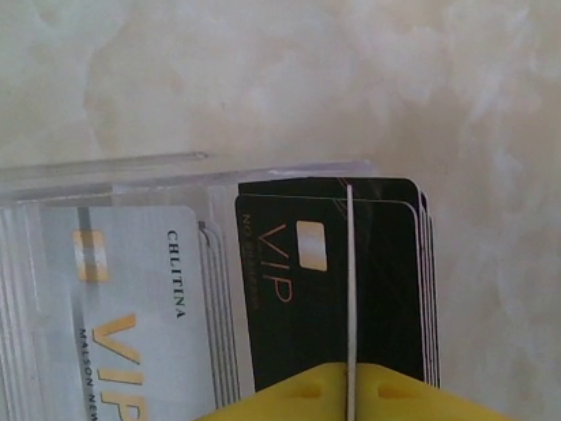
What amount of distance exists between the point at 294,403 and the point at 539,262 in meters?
0.181

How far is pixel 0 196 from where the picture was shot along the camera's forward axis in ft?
0.480

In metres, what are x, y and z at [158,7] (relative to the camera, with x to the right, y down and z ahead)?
(-0.035, -0.058, 0.155)

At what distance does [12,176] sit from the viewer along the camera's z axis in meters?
0.147

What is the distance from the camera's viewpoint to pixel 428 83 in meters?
0.190

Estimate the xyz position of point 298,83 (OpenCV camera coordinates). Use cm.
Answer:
(0.6, -4.1, 17.3)

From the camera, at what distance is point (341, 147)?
7.12 inches

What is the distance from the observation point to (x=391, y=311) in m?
0.105

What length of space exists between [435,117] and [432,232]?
0.043m

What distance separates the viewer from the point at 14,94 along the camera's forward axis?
0.146 m

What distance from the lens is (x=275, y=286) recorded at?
12.2 centimetres

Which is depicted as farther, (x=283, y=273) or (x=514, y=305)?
(x=514, y=305)

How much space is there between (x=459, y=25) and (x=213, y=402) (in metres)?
0.157

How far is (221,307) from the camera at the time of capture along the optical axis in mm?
110

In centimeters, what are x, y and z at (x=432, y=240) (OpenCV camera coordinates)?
(5.7, 1.1, 19.8)

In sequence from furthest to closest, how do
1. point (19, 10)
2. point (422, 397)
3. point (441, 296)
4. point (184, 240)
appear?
1. point (441, 296)
2. point (19, 10)
3. point (184, 240)
4. point (422, 397)

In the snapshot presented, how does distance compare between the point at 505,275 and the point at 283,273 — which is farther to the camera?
the point at 505,275

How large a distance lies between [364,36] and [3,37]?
10.7 centimetres

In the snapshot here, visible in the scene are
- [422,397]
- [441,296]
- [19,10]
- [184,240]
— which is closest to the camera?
[422,397]

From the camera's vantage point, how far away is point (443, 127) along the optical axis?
195 millimetres

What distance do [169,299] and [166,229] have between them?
0.047 ft

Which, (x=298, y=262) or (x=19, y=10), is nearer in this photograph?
(x=298, y=262)
